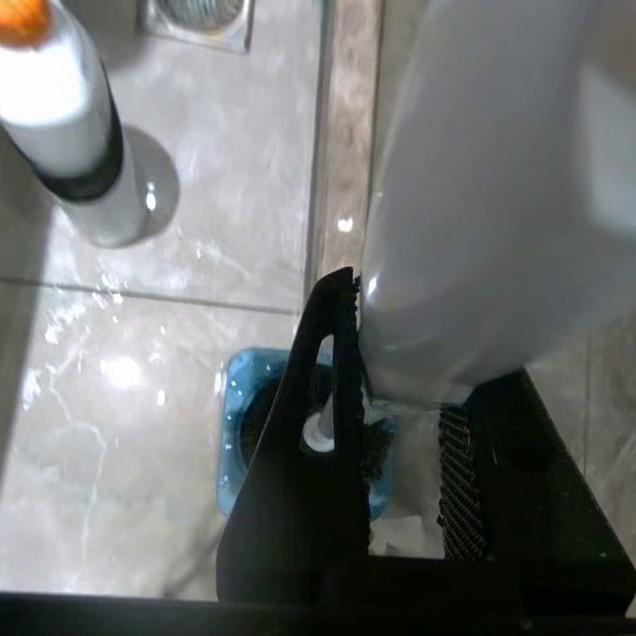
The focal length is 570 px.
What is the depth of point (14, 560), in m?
0.440
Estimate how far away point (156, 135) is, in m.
0.506
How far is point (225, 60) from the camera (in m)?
0.530
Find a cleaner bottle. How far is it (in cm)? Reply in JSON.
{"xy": [40, 78], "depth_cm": 25.5}
